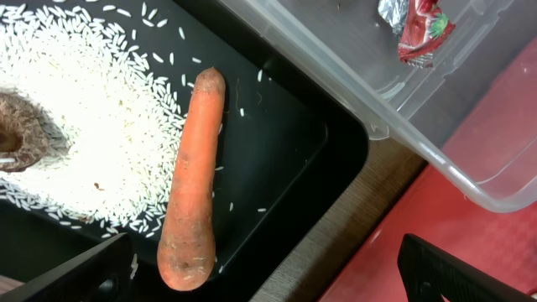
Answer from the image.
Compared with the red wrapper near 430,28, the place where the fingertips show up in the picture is lower.
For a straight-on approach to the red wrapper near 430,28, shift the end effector 9 cm to the right and 7 cm up.
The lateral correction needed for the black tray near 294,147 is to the right.
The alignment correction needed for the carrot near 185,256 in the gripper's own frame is 5 cm to the left and 6 cm down.
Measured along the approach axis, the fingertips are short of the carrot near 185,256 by 5 cm.
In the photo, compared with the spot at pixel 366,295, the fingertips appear higher.
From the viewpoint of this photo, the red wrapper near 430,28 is 16 cm away.
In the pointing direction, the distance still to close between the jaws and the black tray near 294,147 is 11 cm.
